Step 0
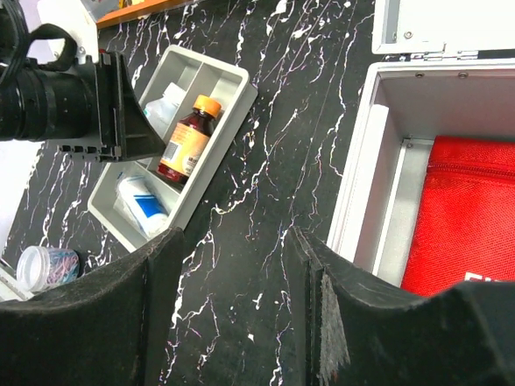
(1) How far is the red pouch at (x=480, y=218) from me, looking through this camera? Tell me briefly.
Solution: Approximately 23.1 centimeters.
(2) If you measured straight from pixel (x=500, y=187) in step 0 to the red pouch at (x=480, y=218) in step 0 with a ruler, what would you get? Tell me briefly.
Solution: Straight line: 2.4 centimeters.
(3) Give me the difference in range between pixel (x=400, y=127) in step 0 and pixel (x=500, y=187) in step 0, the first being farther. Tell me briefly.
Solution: 4.2 centimeters.
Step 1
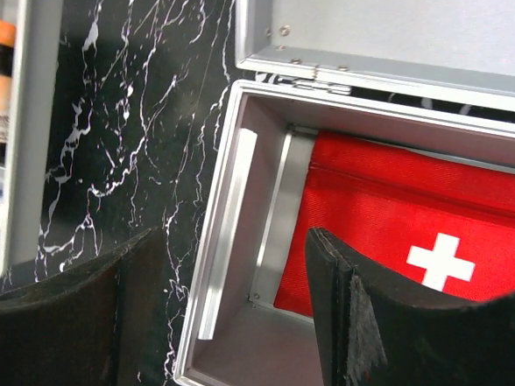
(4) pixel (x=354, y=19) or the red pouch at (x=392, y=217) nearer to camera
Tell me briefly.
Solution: Closer: pixel (x=354, y=19)
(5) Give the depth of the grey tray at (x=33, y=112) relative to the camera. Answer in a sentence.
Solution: The grey tray at (x=33, y=112) sits about 25.6 centimeters away.
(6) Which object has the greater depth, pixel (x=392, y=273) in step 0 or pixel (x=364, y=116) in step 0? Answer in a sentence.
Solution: Pixel (x=392, y=273) in step 0 is further.
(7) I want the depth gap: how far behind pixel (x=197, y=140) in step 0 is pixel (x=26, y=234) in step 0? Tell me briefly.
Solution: 19.9 centimeters behind.
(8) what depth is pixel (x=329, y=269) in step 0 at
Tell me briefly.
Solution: 9.3 centimeters from the camera.
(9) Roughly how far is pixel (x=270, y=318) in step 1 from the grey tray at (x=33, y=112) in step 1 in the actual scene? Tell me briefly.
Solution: roughly 23.8 centimeters
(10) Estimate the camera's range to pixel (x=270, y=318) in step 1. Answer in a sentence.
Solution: The depth is 26.3 centimeters.
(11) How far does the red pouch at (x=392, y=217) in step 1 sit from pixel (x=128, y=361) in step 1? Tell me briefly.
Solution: About 17.9 centimeters, straight-line.
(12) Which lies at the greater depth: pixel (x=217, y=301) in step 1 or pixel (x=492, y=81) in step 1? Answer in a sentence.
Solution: Pixel (x=217, y=301) in step 1 is the farther one.
